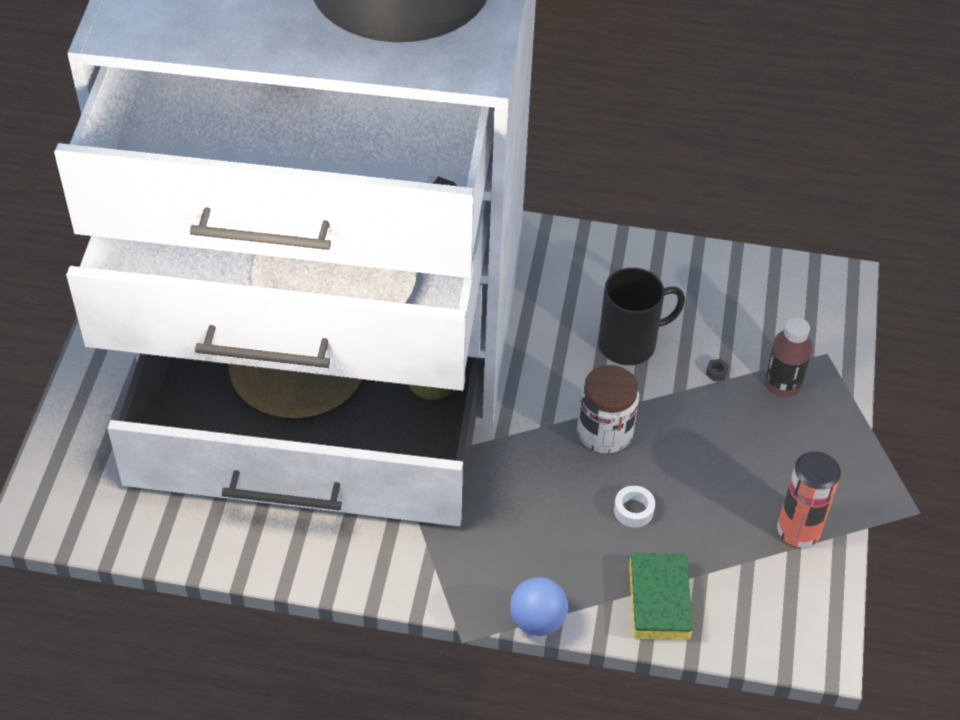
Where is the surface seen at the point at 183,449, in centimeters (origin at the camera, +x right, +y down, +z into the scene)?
(-34.7, 10.5, 196.5)

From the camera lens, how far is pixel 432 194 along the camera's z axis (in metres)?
1.632

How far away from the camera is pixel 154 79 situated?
74.50 inches

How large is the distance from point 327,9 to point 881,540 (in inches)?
70.88

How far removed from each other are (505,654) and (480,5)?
1.500 metres

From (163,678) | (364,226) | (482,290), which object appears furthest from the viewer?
(163,678)

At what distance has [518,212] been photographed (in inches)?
85.19

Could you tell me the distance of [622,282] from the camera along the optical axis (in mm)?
2175

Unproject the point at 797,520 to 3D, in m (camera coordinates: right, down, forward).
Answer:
(0.375, 0.189, 1.983)

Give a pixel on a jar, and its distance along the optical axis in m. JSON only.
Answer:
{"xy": [608, 409], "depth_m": 2.034}

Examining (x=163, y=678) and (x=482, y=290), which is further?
(x=163, y=678)

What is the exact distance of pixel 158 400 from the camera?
2.124m

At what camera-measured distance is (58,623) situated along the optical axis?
9.809ft

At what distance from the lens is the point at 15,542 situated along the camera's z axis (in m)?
2.008

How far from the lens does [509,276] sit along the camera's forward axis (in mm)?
2121

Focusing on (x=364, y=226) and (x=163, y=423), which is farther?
(x=163, y=423)

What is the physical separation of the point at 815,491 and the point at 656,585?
214 mm

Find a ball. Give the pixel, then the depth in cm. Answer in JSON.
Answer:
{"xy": [539, 606], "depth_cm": 189.8}

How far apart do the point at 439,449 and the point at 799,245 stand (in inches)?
67.50
